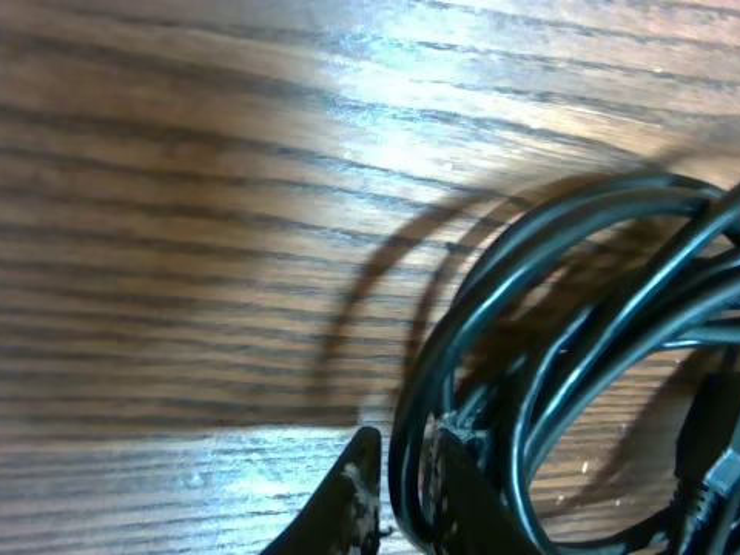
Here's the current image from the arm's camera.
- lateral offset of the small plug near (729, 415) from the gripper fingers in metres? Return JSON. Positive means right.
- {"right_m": 0.075}
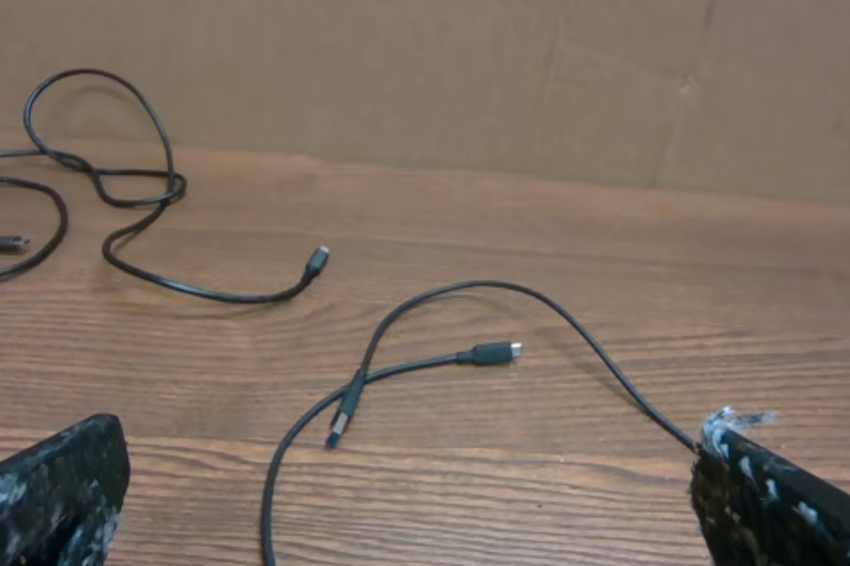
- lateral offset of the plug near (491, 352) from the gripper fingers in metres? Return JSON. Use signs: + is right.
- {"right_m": 0.045}
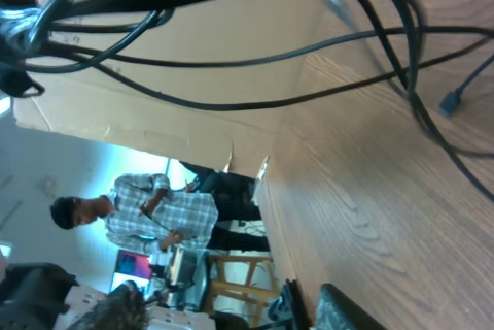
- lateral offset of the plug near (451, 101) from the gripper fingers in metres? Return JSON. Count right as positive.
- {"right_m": 0.227}
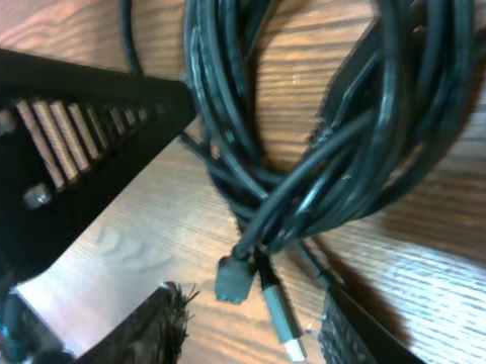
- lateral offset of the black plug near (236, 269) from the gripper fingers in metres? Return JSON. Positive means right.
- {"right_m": -0.008}
